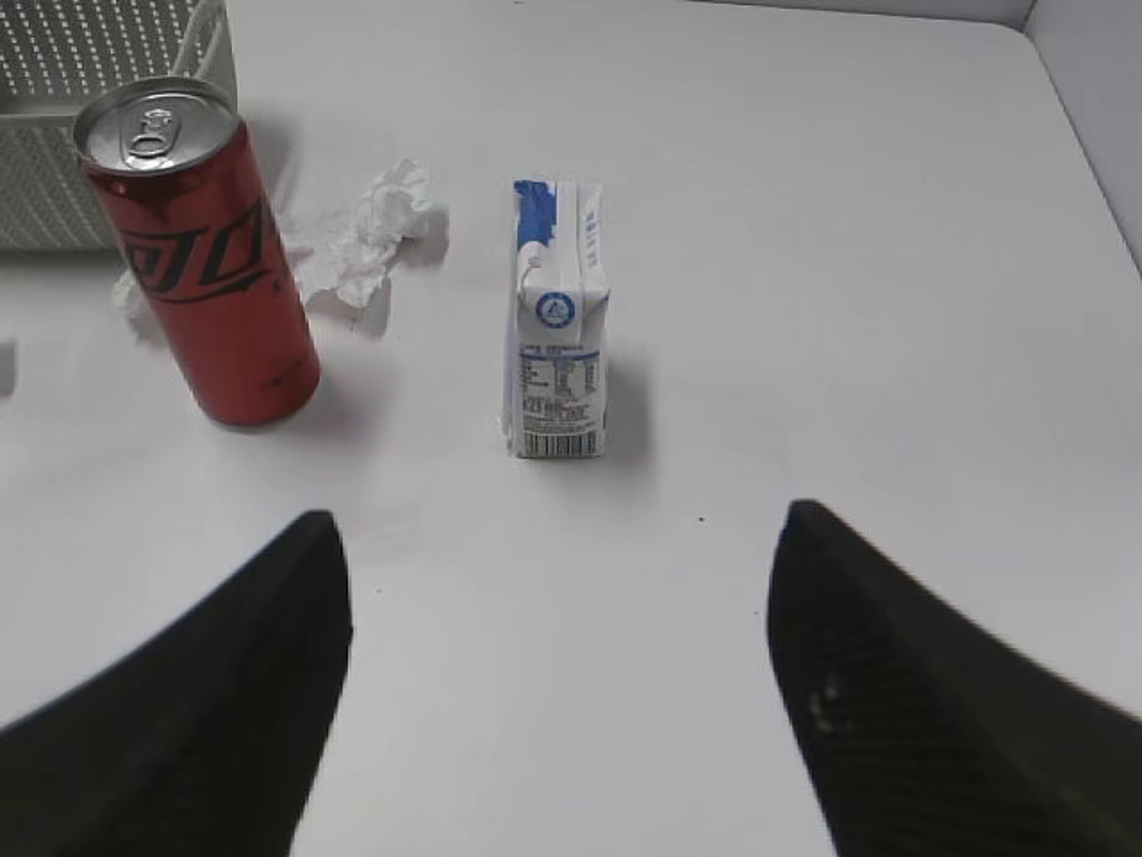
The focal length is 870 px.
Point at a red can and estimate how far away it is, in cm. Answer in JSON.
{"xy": [168, 165], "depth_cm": 28.5}
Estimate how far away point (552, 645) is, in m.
0.332
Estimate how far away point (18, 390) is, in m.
0.400
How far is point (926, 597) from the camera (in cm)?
9.3
